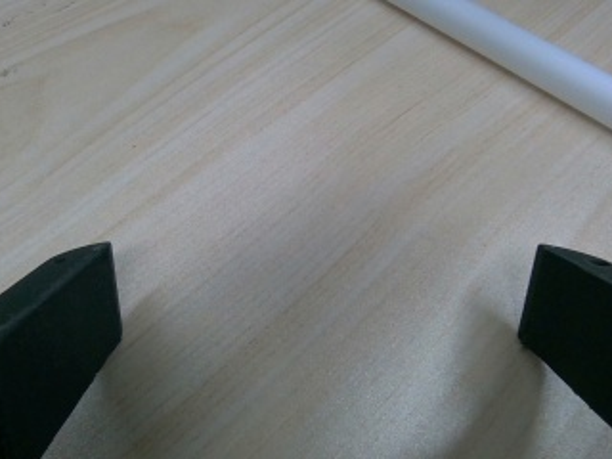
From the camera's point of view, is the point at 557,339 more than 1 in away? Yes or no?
Yes

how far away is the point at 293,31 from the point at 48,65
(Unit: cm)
8.3 cm

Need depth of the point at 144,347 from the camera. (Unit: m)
0.093 m

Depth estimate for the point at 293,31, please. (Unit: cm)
14.3 cm

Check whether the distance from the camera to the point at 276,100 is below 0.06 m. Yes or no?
No

